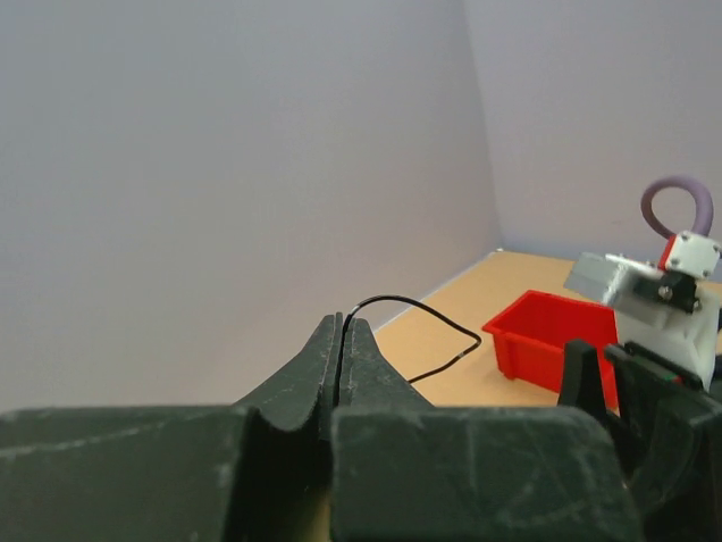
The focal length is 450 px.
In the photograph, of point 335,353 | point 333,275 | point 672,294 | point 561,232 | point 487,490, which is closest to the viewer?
point 487,490

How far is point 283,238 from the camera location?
703 millimetres

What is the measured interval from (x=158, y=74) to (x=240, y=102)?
4.28 inches

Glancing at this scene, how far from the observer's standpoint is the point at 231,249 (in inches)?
25.90

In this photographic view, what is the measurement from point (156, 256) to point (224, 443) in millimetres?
624

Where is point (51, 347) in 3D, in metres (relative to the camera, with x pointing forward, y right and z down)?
(0.543, -0.381, 0.094)

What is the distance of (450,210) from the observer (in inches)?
35.87

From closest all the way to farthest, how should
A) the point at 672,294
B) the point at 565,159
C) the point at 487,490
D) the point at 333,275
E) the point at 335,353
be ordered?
the point at 487,490 < the point at 335,353 < the point at 672,294 < the point at 333,275 < the point at 565,159

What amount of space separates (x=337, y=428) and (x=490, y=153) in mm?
994

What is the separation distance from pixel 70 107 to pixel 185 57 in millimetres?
152

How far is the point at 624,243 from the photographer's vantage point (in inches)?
31.77

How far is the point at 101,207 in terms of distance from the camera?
0.549 m

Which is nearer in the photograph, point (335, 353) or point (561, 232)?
point (335, 353)

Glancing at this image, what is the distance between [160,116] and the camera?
1.865 feet

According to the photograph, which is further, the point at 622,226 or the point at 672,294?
the point at 622,226

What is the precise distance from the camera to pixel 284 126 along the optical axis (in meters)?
0.671

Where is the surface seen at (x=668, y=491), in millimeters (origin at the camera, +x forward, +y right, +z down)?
(204, 144, 103)

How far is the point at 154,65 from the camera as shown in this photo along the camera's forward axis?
0.554 metres

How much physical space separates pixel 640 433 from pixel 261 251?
0.550 meters

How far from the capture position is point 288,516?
56 millimetres

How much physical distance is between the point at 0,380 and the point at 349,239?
20.21 inches

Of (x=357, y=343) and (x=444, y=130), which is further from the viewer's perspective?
(x=444, y=130)

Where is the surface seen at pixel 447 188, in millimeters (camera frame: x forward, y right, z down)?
(896, 175, -167)
